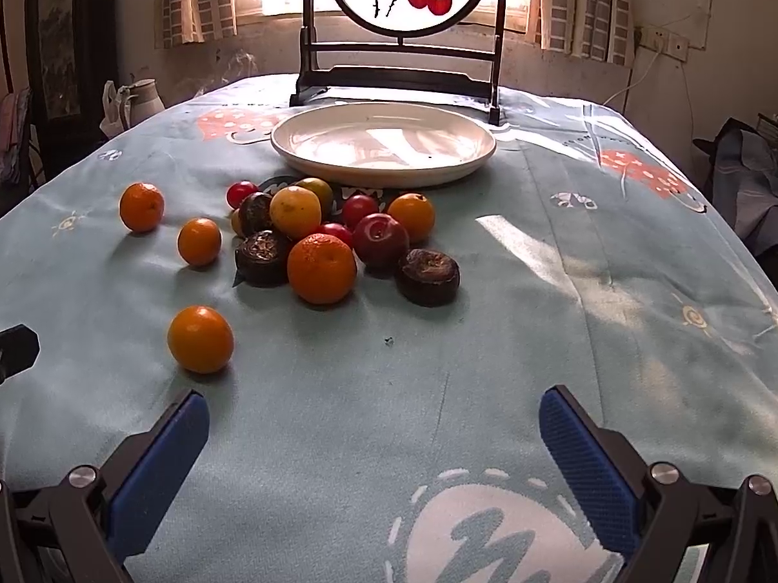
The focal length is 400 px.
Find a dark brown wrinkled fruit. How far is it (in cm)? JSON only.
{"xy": [426, 274], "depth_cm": 25.0}
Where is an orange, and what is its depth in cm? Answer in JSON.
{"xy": [322, 266], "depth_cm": 23.8}
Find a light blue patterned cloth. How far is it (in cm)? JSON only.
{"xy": [375, 498], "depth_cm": 14.5}
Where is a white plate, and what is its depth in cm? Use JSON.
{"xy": [365, 143], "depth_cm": 46.6}
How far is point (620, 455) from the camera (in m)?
0.071
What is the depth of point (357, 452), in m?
0.166
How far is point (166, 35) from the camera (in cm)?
103.8
